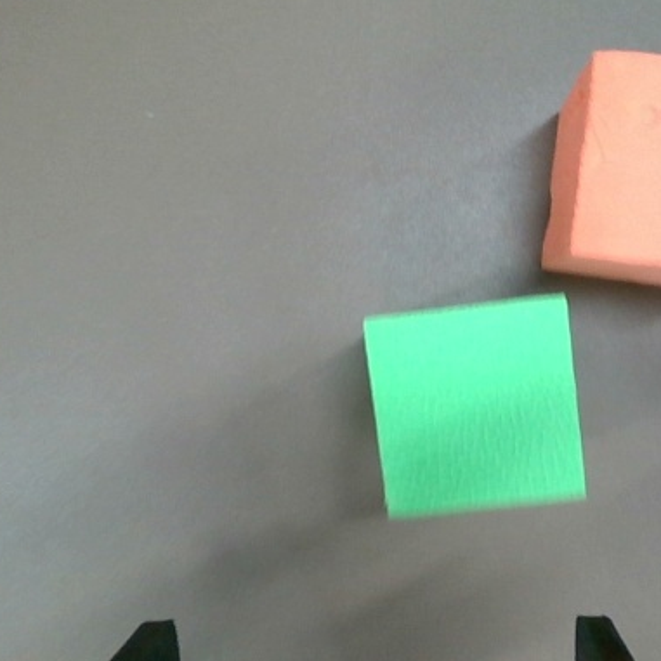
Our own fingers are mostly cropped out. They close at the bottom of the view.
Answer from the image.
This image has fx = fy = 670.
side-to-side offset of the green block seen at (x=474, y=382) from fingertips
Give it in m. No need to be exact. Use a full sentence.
Measured left/right from the fingertips, the green block seen at (x=474, y=382) sits 0.03 m right.
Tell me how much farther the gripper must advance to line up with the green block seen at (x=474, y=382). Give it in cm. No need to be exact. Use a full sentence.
Along where the gripper points, the separation between its tips and the green block seen at (x=474, y=382) is 4 cm.
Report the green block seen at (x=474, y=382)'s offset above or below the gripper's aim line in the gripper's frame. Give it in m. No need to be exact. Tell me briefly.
Move 0.06 m up.
